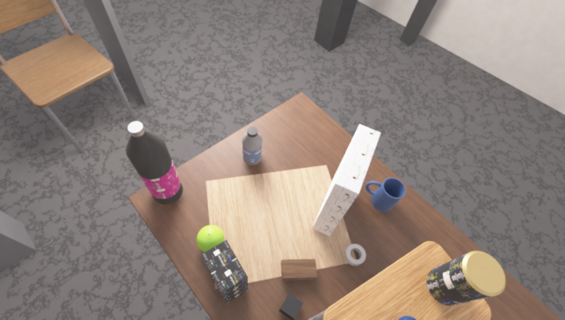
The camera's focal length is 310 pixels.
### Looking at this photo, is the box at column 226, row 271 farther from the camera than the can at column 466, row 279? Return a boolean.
true

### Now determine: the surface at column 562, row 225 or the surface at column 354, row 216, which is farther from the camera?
the surface at column 562, row 225

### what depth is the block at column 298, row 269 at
~81.0 cm

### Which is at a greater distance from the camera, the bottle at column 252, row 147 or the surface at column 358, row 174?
the bottle at column 252, row 147

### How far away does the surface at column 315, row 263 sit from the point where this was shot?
~82.3 cm

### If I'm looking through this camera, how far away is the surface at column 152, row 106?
~220.7 cm

